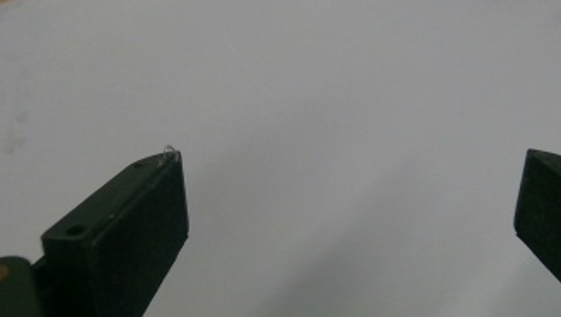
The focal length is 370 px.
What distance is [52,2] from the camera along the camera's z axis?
0.32 meters

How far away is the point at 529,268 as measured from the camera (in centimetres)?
13.9

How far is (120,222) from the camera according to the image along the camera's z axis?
6.9 cm

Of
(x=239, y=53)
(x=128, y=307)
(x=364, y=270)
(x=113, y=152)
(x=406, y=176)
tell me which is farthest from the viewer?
(x=239, y=53)

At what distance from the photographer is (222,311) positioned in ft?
0.49

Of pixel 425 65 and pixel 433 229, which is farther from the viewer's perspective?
pixel 425 65

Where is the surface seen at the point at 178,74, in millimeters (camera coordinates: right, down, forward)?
(-65, -54, 240)

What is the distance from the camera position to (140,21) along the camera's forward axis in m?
0.28

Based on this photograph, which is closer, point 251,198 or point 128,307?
point 128,307

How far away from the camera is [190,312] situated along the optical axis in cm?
15.1

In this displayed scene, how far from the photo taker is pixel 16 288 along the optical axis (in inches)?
2.33

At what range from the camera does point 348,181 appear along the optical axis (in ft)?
0.57

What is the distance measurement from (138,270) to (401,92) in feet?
0.56

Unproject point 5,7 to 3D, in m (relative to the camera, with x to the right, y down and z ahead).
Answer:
(-0.228, -0.126, 0.321)

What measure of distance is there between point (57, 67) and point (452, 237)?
0.27 metres

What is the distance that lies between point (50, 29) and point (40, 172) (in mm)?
144

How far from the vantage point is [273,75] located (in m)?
0.23

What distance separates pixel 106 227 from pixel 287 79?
0.17 meters

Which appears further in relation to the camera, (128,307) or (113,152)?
(113,152)

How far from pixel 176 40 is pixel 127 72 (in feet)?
0.13

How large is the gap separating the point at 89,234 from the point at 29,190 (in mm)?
168

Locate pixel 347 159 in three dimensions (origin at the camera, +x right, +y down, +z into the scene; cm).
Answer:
(3.3, 0.0, 18.2)

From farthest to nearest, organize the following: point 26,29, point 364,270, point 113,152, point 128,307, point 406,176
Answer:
point 26,29, point 113,152, point 406,176, point 364,270, point 128,307
